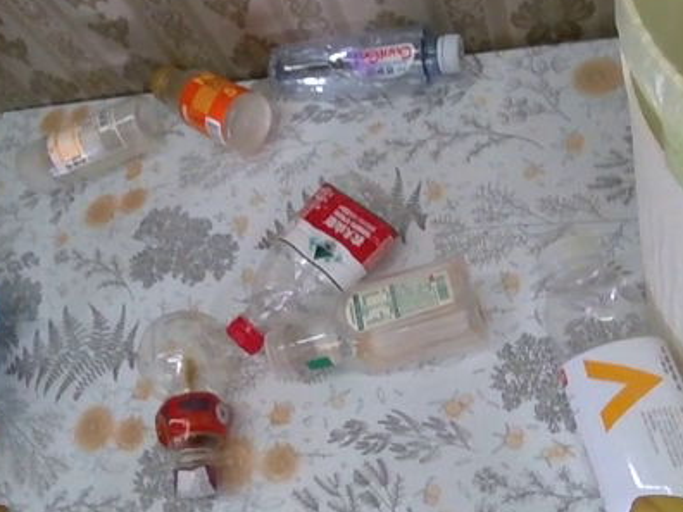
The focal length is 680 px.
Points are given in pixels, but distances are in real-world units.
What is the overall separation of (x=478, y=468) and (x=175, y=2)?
498 millimetres

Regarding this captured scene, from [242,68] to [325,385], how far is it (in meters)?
0.36

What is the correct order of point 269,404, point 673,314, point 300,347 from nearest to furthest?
1. point 673,314
2. point 300,347
3. point 269,404

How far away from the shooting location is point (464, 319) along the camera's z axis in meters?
0.47

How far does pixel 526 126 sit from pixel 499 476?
0.29 metres

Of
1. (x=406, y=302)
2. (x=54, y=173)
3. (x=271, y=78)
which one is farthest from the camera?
(x=54, y=173)

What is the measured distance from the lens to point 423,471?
1.563ft

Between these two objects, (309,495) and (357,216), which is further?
(357,216)

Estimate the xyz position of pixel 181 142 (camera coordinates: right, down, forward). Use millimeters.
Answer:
(-170, -121, 714)

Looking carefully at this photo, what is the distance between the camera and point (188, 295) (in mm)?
618

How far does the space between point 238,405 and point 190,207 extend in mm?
219

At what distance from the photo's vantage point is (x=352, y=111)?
65.1cm

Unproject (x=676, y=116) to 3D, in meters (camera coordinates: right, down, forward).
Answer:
(0.105, -0.044, 0.216)

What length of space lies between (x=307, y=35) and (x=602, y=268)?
0.35 meters

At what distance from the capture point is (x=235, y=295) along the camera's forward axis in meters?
0.60

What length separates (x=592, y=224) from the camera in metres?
0.52

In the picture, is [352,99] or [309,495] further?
[352,99]

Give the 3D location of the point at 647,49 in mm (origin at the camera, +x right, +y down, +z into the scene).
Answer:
(97, -66, 219)

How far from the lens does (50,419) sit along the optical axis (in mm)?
609

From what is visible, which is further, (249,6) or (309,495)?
(249,6)

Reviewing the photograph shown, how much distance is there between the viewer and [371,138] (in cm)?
62.8

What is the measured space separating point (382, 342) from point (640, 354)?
167 millimetres

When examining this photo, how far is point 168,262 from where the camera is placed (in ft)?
2.12
